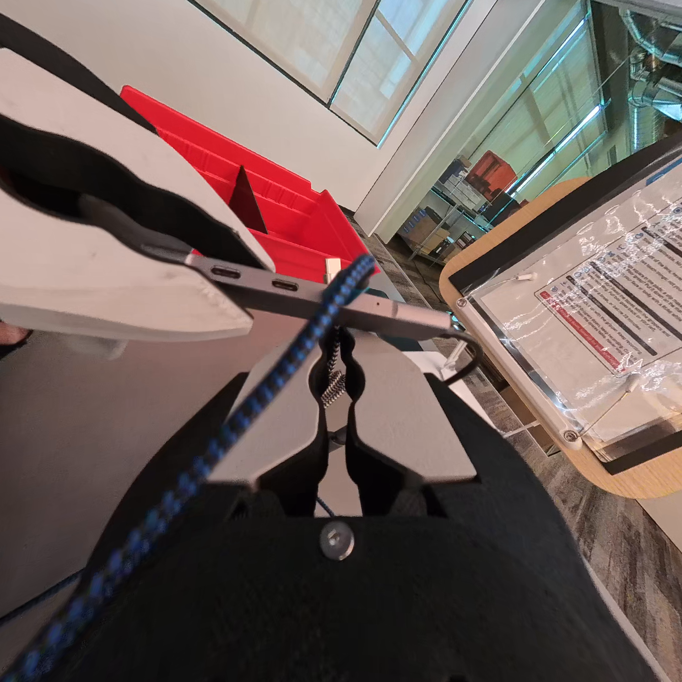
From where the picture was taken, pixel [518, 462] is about 6.7 centimetres away.
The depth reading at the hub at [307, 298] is 9.6 centimetres.
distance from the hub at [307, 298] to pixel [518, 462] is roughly 7.4 centimetres
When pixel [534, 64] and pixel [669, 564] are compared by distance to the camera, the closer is pixel [669, 564].
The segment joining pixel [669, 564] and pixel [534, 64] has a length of 492.2 centimetres.
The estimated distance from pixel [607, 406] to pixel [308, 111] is 306.9 centimetres.
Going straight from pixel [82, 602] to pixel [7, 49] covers 13.8 centimetres.
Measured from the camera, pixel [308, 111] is 249.3 centimetres away.
